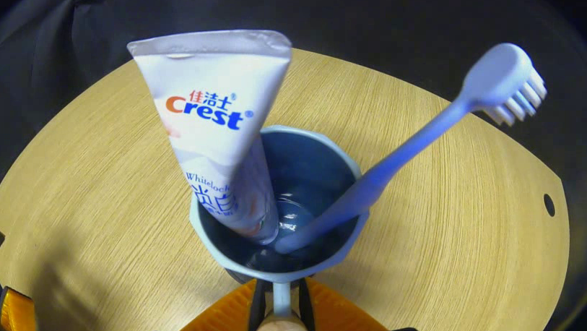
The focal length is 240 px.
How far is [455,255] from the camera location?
0.618ft

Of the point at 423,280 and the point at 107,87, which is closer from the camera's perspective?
the point at 423,280

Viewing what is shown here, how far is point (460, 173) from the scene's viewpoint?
254 mm

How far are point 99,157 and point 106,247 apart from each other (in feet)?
0.488

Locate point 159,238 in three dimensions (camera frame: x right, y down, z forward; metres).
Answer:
(-0.130, 0.079, 0.185)

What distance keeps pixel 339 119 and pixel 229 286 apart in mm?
251

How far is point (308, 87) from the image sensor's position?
1.080ft

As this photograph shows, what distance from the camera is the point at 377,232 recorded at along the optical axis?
8.09 inches

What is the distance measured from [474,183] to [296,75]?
0.325 m

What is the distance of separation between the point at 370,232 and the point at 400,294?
0.078 metres

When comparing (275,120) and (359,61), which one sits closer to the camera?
(275,120)

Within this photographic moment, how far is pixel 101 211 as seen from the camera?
0.192 meters

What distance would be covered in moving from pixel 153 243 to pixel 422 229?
274 mm

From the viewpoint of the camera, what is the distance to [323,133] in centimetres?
27.5

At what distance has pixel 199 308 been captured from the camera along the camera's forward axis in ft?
0.492

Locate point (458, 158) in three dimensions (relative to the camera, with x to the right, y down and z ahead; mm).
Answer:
(238, -16, 268)

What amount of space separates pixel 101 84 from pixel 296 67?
430 mm

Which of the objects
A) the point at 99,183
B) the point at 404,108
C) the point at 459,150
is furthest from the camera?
the point at 404,108

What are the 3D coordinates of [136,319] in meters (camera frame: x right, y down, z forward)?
(-0.146, 0.163, 0.129)

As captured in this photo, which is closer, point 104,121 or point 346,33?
point 104,121

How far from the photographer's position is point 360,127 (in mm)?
285

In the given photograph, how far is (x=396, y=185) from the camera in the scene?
23.8 centimetres

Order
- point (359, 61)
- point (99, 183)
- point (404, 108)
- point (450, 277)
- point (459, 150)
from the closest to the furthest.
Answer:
point (450, 277)
point (99, 183)
point (459, 150)
point (404, 108)
point (359, 61)
